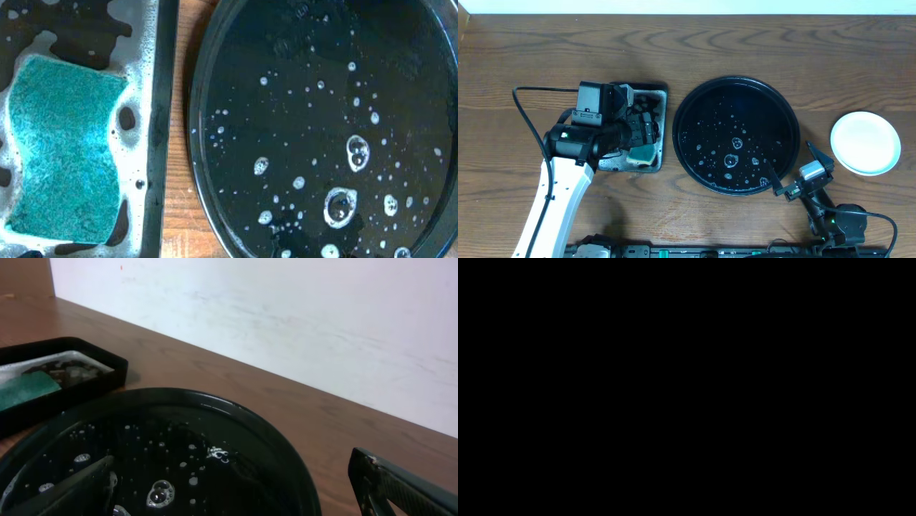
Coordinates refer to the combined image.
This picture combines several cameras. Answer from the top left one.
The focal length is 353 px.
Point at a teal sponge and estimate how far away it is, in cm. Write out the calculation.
Position in the image: (63, 152)
Edge pixels: (58, 239), (70, 64)
Apparent span = √((70 − 58)² + (239 − 64)²) = 175 px
Actual span ≈ 11.3 cm
Distance = focal length × actual span / apparent span = 353 × 11.3 / 175 = 22.8 cm
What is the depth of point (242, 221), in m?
0.30
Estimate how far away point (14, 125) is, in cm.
21.7
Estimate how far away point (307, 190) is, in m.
0.33
